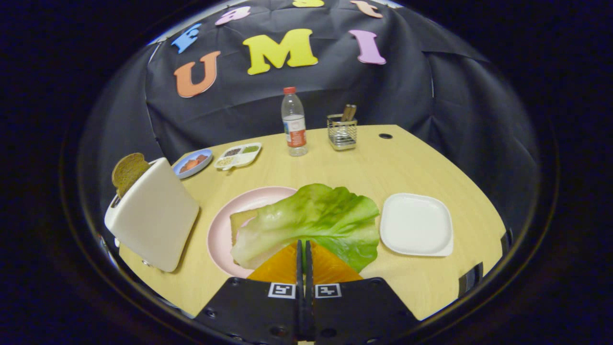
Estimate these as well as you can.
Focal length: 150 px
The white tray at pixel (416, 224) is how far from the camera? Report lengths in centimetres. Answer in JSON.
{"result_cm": 20.8}
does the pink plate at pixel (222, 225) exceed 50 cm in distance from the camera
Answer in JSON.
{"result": false}
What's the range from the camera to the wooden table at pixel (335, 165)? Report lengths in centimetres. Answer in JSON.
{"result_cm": 41.5}
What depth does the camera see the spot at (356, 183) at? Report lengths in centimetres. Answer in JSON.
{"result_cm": 33.8}
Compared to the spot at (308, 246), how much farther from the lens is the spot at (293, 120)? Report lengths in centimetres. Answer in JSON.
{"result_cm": 27.0}
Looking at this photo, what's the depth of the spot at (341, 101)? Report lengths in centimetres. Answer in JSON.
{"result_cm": 70.9}
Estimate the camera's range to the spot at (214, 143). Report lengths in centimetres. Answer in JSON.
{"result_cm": 74.1}
